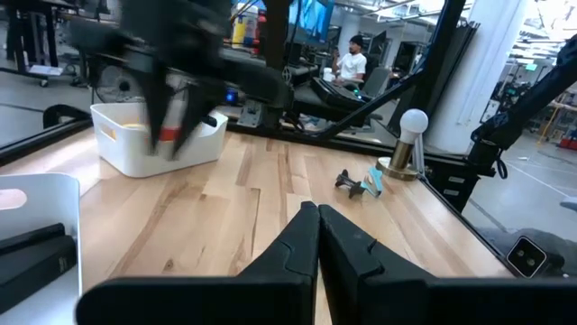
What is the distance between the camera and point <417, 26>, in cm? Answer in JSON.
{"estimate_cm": 370.1}
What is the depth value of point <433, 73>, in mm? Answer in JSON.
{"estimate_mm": 760}
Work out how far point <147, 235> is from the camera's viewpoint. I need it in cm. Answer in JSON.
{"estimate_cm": 34.2}
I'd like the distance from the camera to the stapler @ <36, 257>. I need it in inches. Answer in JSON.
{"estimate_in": 10.2}
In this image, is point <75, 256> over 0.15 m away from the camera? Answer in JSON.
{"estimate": true}
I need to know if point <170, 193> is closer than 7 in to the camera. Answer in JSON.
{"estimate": false}
